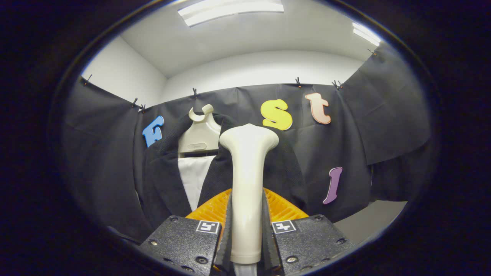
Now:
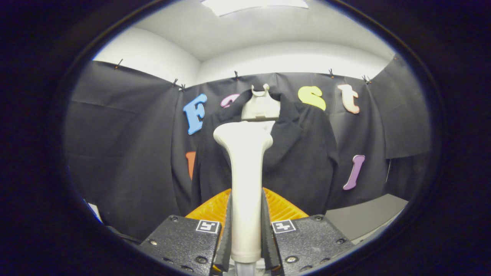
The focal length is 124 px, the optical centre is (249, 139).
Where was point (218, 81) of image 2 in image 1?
[177, 100]
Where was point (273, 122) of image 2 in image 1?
[212, 158]
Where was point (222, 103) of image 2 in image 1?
hidden
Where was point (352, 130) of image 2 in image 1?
[324, 143]
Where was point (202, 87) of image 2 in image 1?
[161, 107]
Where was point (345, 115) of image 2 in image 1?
[314, 128]
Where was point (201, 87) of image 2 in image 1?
[159, 108]
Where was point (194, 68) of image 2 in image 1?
[159, 85]
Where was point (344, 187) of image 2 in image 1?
[324, 201]
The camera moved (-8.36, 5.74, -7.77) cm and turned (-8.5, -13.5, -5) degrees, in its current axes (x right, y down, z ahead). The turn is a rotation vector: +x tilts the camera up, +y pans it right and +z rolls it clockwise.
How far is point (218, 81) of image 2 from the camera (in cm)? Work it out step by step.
Same point in image 1: (177, 100)
Lens distortion: too large to triangulate
Estimated depth ≈ 98.4 cm
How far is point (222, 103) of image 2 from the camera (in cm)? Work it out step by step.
Same point in image 1: hidden, so can't triangulate
Estimated depth ≈ 93.6 cm
